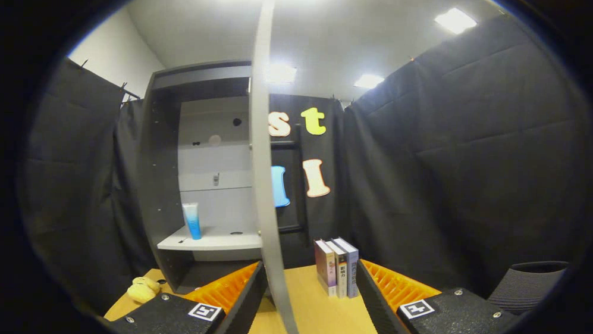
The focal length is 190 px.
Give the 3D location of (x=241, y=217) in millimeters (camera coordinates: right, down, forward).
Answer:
(-228, 231, 746)

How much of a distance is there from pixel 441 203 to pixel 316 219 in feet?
2.874

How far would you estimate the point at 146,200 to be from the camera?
0.431 metres

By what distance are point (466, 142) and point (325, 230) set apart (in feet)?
3.716

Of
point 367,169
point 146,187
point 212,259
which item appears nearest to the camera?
point 146,187

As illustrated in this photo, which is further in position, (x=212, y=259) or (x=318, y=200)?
(x=318, y=200)

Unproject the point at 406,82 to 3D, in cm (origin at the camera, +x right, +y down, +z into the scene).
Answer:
(62.3, -58.8, 90.9)

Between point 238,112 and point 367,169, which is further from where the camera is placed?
point 367,169

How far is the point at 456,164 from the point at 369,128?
771mm

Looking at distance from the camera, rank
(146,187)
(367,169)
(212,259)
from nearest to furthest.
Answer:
1. (146,187)
2. (212,259)
3. (367,169)

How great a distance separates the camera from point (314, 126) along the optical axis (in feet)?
5.411

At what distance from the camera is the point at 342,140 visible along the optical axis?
1.605 meters

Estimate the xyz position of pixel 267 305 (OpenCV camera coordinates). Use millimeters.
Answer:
(-118, 560, 521)

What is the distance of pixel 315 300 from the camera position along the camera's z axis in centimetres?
55.1

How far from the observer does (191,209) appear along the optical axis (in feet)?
1.705

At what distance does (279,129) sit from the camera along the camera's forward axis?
157.4 centimetres

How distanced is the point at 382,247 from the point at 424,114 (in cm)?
91.3

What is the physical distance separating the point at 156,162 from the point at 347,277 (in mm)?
798

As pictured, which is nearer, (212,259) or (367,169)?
(212,259)

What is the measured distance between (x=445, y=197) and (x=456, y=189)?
0.080m

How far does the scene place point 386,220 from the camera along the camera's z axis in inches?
41.47

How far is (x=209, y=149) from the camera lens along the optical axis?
752mm

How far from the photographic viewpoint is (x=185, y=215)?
0.515 metres
